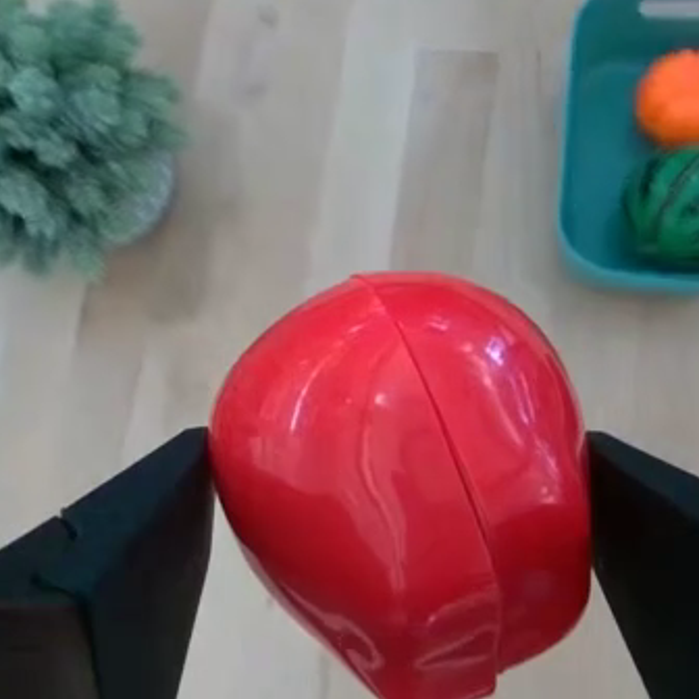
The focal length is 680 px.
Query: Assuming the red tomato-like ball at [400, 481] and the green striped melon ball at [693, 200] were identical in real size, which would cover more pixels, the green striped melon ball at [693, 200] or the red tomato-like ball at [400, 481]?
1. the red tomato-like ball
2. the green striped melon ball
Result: 1.
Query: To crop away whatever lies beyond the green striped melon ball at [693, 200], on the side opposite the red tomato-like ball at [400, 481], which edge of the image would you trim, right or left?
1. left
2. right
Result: 2.
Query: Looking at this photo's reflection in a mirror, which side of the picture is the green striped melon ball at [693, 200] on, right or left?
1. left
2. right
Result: 1.
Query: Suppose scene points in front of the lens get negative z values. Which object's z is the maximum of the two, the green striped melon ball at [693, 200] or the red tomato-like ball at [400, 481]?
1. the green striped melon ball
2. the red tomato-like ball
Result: 2.
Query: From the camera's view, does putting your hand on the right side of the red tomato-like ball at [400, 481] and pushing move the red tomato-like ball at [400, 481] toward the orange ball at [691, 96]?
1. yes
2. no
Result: 2.
